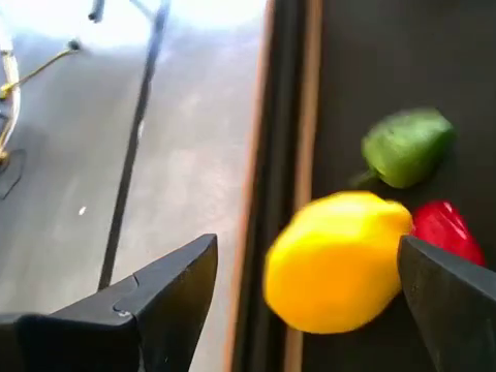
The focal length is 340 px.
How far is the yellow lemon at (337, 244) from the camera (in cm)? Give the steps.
Physical size ≈ 6.1 cm
Opposite edges: (321, 333), (348, 192)
Size in pixels = √((348 - 321)² + (333 - 192)²) = 144 px
Distance = focal length · physical size / size in pixels = 340 · 6.1 / 144 = 14.4 cm
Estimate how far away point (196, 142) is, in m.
1.411
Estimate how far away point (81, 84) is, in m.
2.056
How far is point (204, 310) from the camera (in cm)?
9.2
